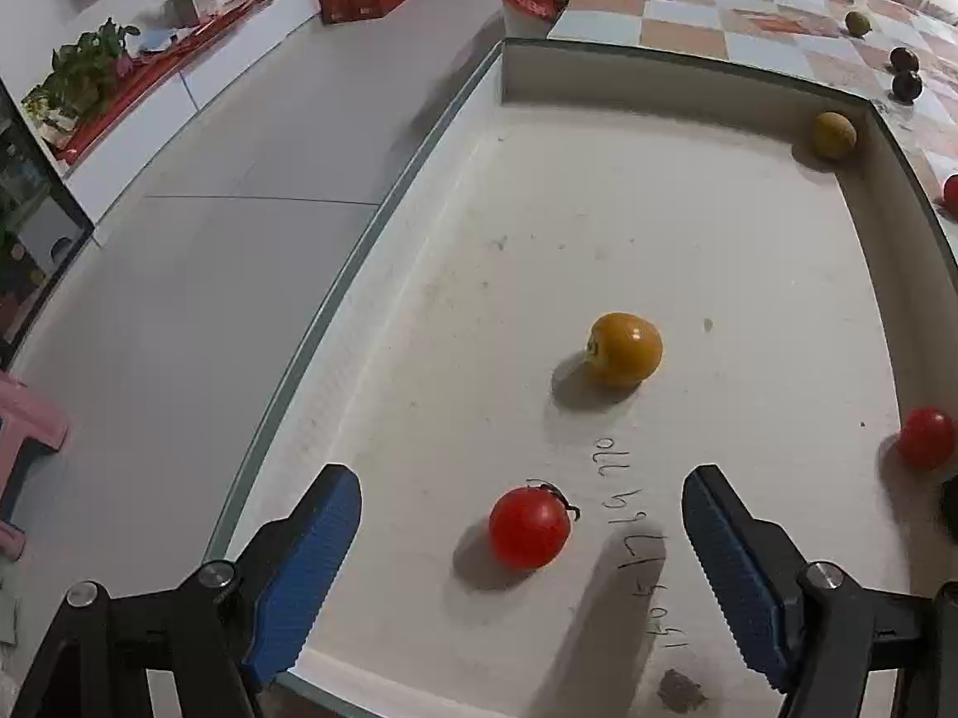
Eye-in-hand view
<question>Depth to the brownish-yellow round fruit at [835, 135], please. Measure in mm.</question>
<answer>207 millimeters.</answer>
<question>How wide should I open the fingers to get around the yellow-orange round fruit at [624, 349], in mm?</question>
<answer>22 millimeters.</answer>
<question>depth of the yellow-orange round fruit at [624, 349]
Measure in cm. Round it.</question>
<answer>14 centimeters.</answer>
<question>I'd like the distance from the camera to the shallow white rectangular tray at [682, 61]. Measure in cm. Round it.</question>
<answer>23 centimeters.</answer>
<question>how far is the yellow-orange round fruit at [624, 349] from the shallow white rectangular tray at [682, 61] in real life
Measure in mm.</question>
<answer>179 millimeters.</answer>
